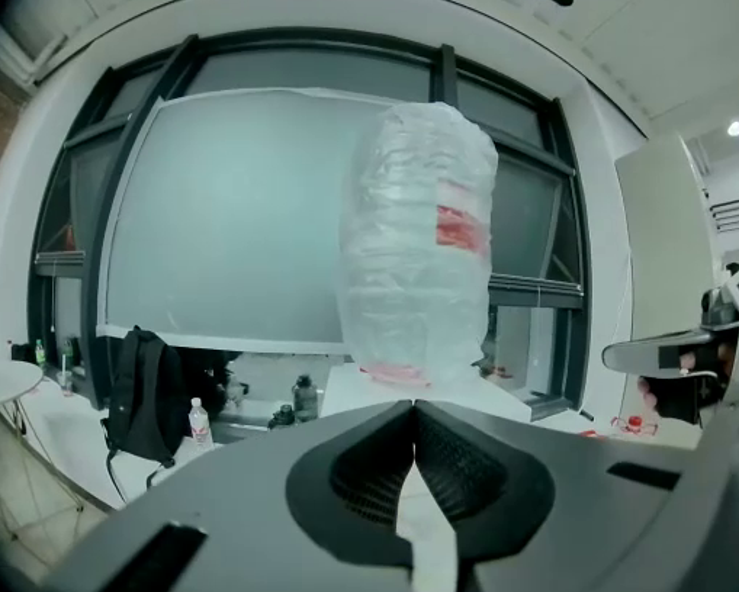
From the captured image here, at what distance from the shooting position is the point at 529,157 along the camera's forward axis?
883 mm

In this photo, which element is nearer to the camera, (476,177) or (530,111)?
(476,177)

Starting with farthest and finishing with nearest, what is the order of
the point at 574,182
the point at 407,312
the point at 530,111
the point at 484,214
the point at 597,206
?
the point at 530,111, the point at 574,182, the point at 597,206, the point at 484,214, the point at 407,312

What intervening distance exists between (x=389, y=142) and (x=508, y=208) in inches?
42.74

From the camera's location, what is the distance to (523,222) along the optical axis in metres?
1.036

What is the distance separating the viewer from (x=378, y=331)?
274 mm

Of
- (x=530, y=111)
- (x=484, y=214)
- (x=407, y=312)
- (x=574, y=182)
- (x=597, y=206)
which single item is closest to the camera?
(x=407, y=312)

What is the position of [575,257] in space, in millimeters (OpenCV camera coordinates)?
(1175, -223, 915)

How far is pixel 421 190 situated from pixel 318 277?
25.53 inches

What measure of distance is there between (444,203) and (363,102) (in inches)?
40.75

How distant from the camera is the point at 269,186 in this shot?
0.834 meters

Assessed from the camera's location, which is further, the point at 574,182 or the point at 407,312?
the point at 574,182

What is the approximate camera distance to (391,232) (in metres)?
0.267

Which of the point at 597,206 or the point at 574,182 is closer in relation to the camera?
the point at 597,206

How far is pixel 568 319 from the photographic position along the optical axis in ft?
3.231

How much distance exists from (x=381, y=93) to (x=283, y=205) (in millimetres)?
848

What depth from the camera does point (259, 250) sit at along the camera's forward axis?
2.725ft

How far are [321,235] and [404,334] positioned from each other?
2.288 ft

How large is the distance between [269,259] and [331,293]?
0.280m

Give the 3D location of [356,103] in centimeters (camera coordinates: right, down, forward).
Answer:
(-10.0, -93.0, 86.8)

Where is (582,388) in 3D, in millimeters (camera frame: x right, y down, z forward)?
(1203, 558, 851)

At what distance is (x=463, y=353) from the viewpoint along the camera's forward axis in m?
0.282

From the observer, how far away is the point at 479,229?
29.2 cm
